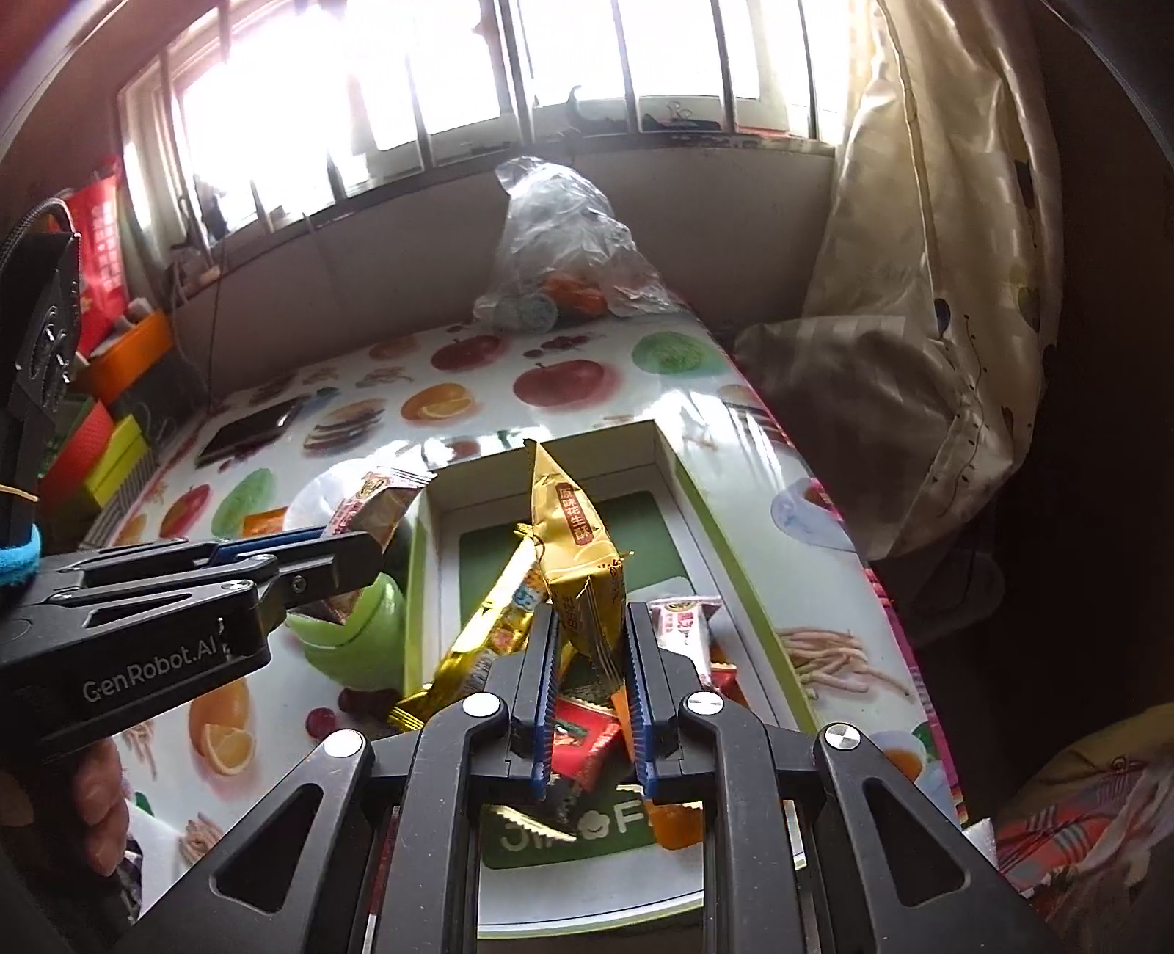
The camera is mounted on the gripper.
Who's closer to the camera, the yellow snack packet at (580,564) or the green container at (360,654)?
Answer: the yellow snack packet
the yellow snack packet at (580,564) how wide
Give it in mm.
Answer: 19 mm
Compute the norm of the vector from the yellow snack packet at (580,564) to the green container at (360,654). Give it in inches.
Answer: 5.1 in
